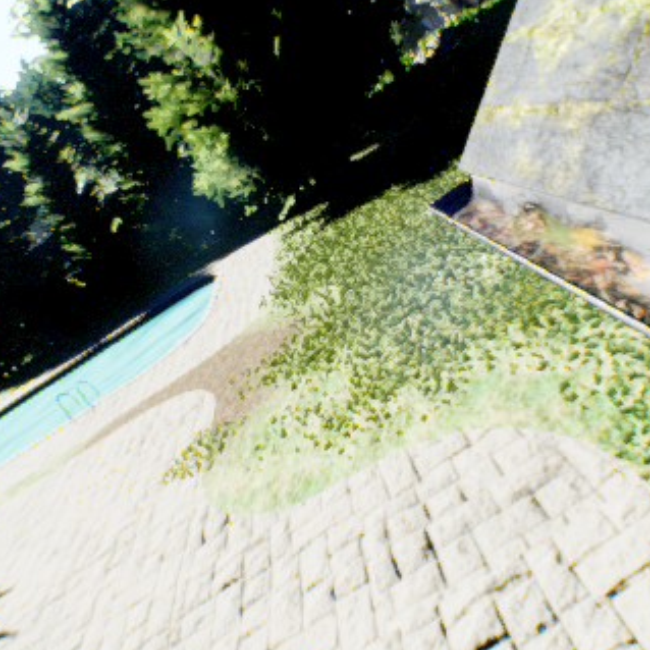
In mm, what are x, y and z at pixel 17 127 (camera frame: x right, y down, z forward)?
(-16627, -10750, 33397)

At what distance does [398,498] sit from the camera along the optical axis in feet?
24.3

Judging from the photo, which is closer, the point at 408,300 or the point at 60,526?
the point at 408,300

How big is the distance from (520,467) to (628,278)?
5226mm

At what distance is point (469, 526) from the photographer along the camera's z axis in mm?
6434

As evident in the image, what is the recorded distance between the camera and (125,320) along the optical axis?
30797 mm

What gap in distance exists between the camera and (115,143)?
108 feet

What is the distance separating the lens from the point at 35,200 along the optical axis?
3410 centimetres

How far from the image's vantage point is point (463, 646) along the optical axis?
542cm

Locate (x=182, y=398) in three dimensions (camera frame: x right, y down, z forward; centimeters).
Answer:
(-329, 157, 1507)

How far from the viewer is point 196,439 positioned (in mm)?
12281

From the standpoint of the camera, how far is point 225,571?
8.19 m

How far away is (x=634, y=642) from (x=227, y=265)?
23873 mm

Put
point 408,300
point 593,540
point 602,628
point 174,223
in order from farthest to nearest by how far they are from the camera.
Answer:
point 174,223
point 408,300
point 593,540
point 602,628

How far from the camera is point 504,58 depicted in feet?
9.02

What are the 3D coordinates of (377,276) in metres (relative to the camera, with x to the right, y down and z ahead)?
(1.11, -1.14, 14.06)

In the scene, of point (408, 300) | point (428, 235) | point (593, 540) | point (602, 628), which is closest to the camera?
point (602, 628)

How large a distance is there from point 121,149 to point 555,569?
33126 millimetres

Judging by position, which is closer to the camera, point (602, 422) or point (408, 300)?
point (602, 422)

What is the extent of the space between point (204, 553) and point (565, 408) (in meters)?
4.89

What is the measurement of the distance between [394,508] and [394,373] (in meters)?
2.91

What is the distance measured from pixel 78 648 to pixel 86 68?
31.1 m

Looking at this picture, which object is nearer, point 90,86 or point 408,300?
point 408,300
